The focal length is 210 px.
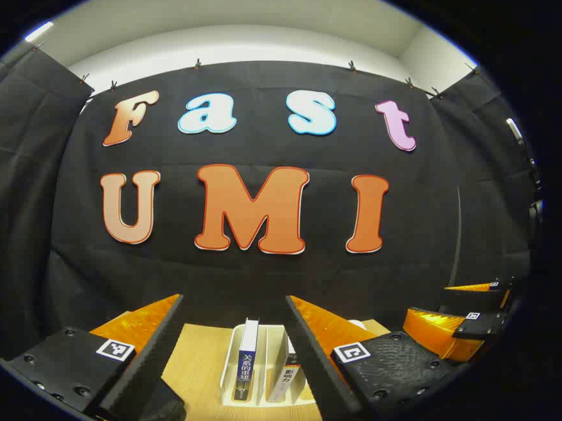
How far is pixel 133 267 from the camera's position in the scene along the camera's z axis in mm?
631

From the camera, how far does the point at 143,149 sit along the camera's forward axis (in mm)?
641

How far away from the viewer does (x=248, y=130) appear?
0.674 m

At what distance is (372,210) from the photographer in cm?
70.7

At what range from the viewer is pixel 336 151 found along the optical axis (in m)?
0.697

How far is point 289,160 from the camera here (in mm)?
680

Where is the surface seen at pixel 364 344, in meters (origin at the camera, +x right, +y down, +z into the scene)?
(0.042, 0.065, 0.067)

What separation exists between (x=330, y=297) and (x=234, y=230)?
0.457 metres

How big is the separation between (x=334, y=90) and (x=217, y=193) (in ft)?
2.263

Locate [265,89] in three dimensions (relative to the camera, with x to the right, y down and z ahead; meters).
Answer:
(-0.030, -0.548, 0.690)

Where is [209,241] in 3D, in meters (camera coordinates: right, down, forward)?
(-0.237, 0.119, 0.645)

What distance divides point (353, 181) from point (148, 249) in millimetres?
808

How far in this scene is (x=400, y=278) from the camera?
27.84 inches

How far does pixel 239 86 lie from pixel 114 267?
1.018 meters

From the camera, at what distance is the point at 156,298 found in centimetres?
64.2

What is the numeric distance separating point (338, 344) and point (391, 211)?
0.752 m

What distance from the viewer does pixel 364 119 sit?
0.716 m

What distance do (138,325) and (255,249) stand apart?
59.9 centimetres
